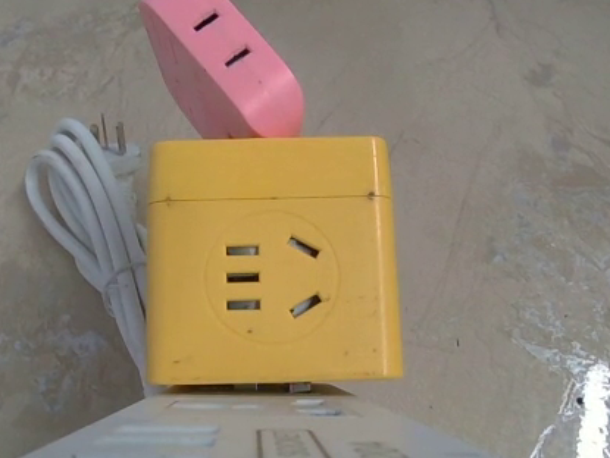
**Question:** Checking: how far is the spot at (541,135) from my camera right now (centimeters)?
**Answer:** 34.2 cm

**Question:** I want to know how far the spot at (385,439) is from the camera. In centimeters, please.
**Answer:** 8.1 cm

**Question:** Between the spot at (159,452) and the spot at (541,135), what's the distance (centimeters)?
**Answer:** 32.3 cm

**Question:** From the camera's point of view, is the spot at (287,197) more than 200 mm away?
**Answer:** no

